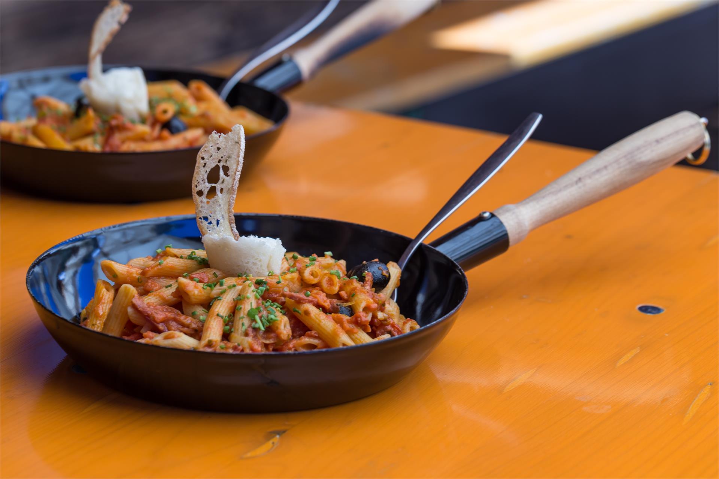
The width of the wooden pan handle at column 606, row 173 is 2.7 cm.
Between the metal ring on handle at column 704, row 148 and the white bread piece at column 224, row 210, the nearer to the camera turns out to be the white bread piece.
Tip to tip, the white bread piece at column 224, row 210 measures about 7.4 cm.
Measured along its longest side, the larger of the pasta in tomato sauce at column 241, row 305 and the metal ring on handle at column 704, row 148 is the pasta in tomato sauce.
